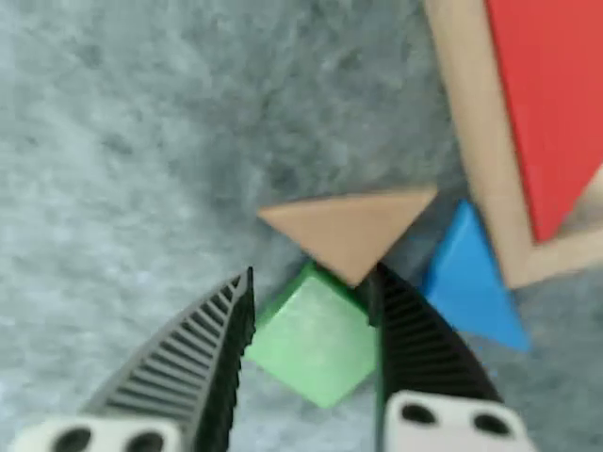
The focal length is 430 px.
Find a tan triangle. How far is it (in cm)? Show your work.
Position in the image: (350, 227)
Edges: (346, 194), (357, 285)
Span in pixels = sqrt((357 - 346)**2 + (285 - 194)**2) = 92 px
True span ~ 2.5 cm
Distance from the camera = focal length * true span / span in pixels = 430 * 2.5 / 92 = 11.7 cm
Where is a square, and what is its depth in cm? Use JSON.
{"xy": [316, 339], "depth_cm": 12.3}
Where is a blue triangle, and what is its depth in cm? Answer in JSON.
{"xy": [467, 282], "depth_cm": 11.7}
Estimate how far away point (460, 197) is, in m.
0.118
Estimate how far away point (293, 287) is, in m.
0.123
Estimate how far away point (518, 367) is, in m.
0.139
